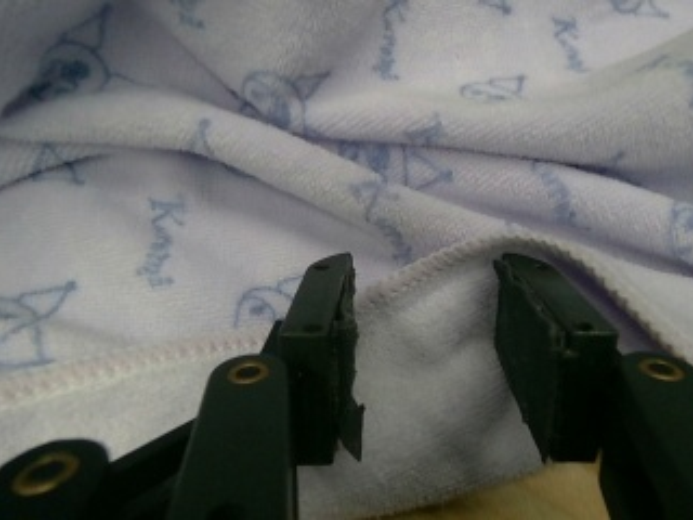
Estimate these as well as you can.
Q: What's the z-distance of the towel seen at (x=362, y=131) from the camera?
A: 11.6 centimetres
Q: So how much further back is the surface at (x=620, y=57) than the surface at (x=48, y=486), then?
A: 7.9 centimetres
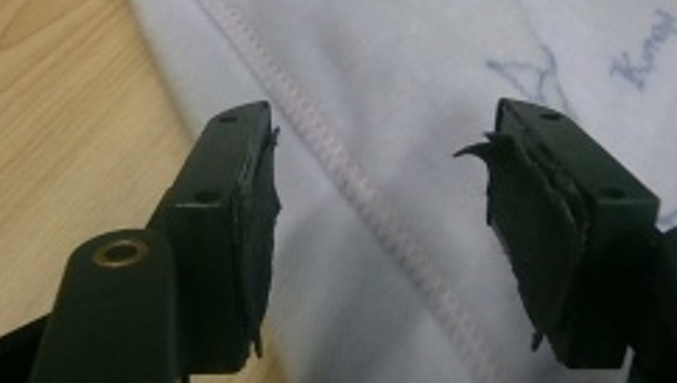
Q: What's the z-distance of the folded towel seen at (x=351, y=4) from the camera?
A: 15.3 centimetres
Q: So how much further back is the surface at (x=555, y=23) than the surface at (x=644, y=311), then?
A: 8.3 centimetres
